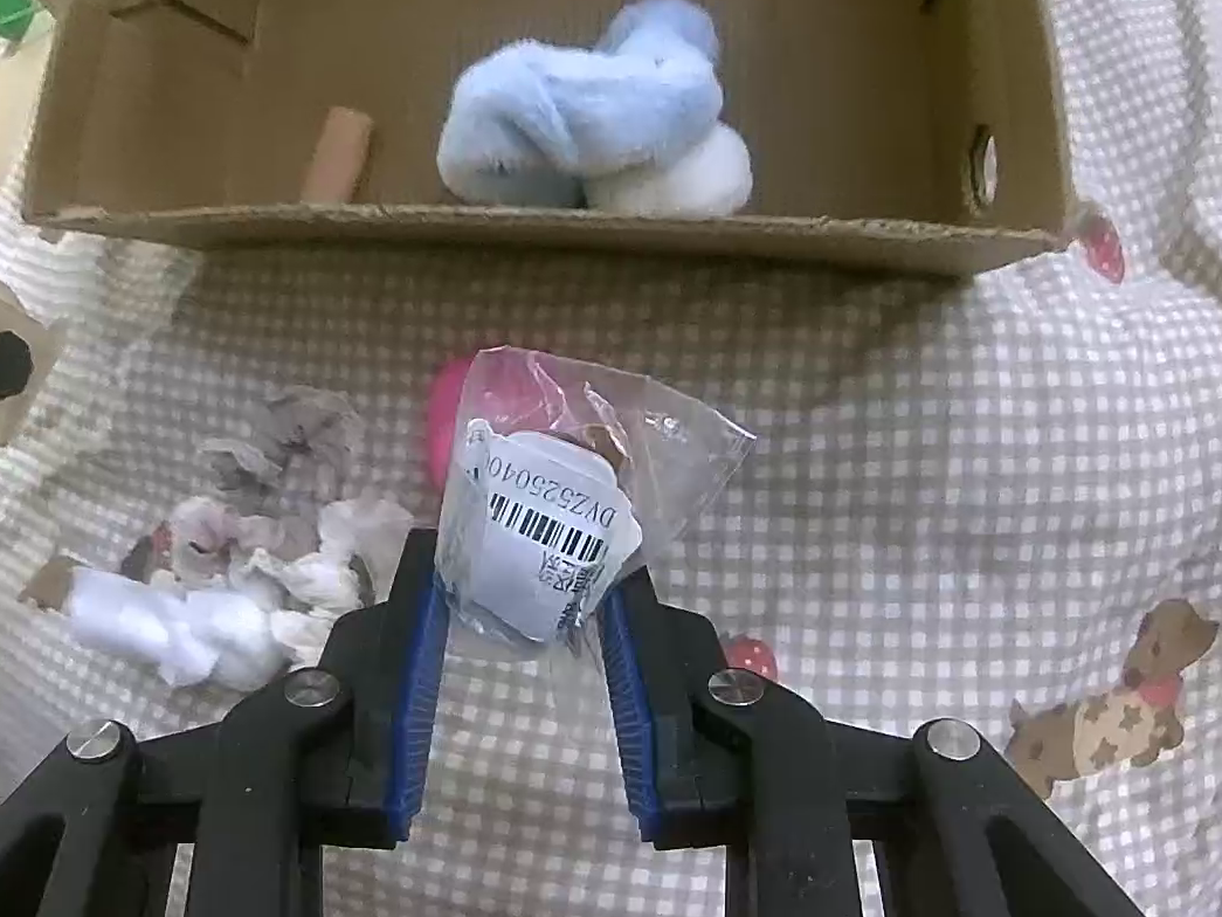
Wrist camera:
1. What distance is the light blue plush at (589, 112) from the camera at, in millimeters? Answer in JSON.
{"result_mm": 163}
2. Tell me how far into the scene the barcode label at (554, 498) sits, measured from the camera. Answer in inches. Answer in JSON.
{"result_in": 3.9}
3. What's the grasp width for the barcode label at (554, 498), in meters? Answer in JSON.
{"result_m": 0.028}
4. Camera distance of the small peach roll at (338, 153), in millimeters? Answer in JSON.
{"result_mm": 256}
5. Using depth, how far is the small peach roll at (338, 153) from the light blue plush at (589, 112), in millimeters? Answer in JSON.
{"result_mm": 128}
